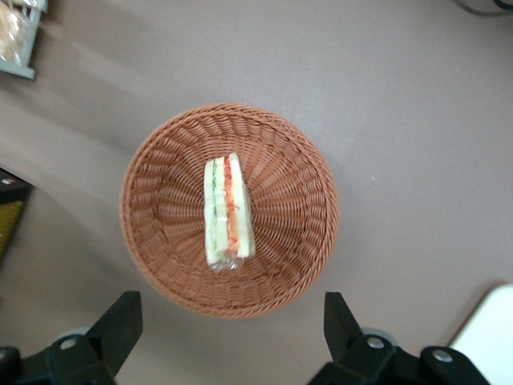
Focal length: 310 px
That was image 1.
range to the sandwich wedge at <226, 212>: 37.2 cm
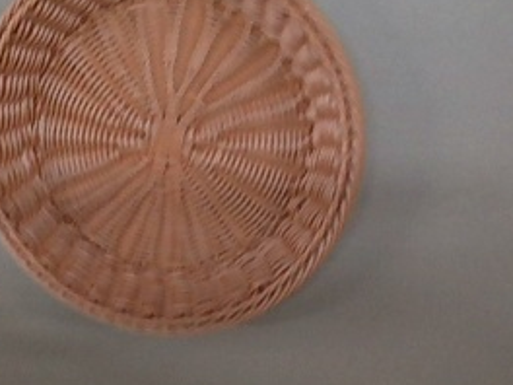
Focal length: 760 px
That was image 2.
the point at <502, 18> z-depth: 58.5 cm
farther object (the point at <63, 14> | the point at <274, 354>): The point at <274, 354>
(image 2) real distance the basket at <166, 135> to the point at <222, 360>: 20.4 cm
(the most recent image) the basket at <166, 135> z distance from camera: 59.5 cm
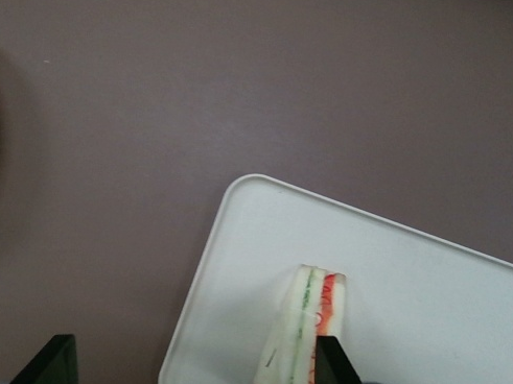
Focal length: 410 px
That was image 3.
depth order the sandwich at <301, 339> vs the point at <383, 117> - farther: The point at <383, 117>
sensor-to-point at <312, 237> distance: 42.5 cm
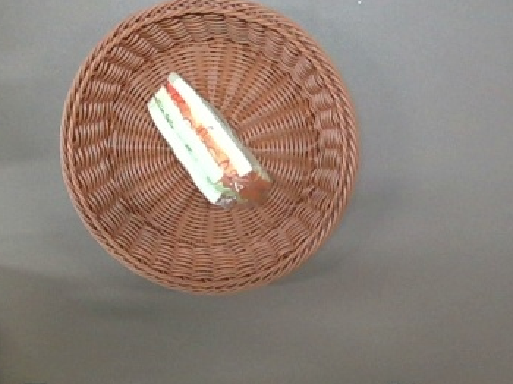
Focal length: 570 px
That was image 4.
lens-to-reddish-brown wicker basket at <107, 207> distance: 59.6 cm
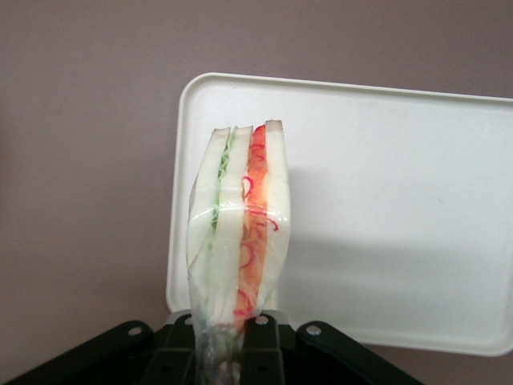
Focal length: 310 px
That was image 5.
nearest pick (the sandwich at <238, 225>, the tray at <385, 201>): The sandwich
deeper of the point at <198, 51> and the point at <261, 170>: The point at <198, 51>
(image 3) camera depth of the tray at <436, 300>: 42.0 cm
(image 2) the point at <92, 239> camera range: 61.5 cm
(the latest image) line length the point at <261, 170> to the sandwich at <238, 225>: 4.0 cm
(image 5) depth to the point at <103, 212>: 33.9 cm
